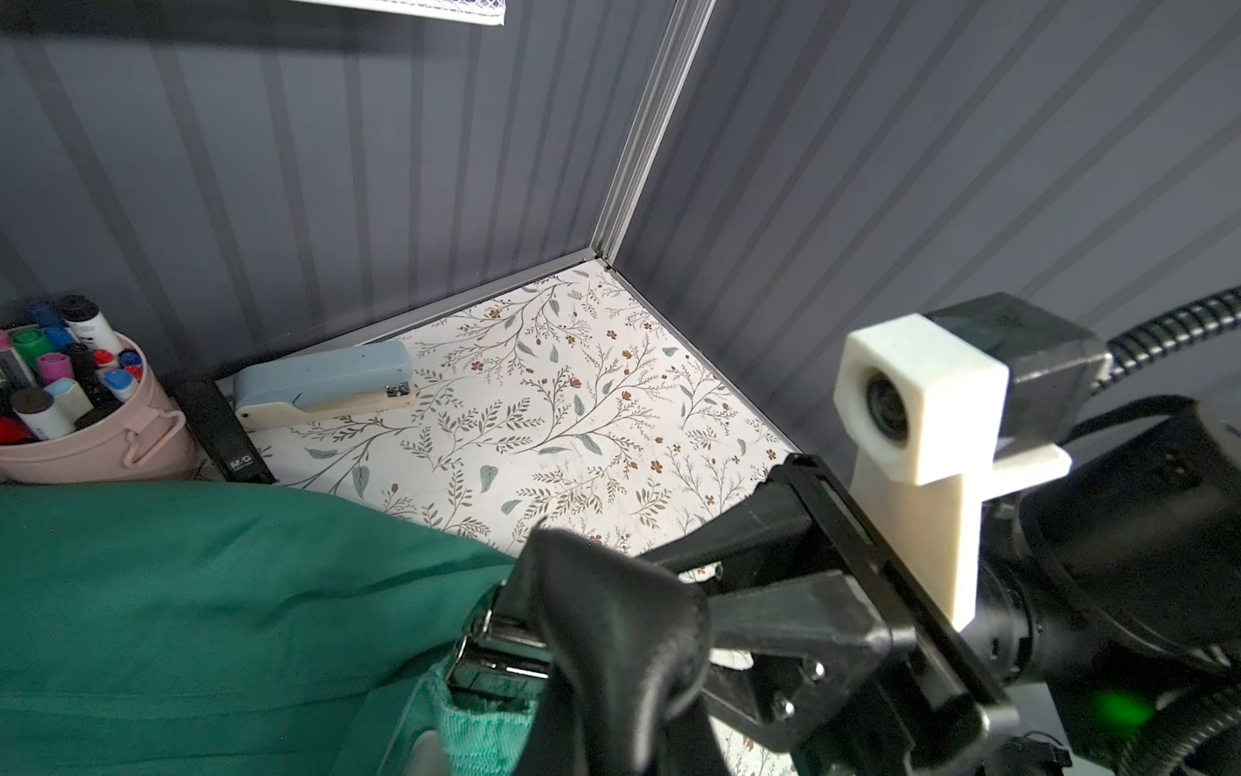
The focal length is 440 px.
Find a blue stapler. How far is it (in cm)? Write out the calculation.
Position in the image: (351, 381)
Edges: (316, 353), (327, 419)
Span in the image = sqrt((327 - 316)**2 + (419 - 353)**2) = 67 px
Physical span ~ 6.3 cm
Depth = focal length * physical span / span in the image = 440 * 6.3 / 67 = 41.4 cm
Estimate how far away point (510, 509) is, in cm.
45.8
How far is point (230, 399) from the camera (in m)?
0.407
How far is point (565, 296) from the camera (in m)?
0.682
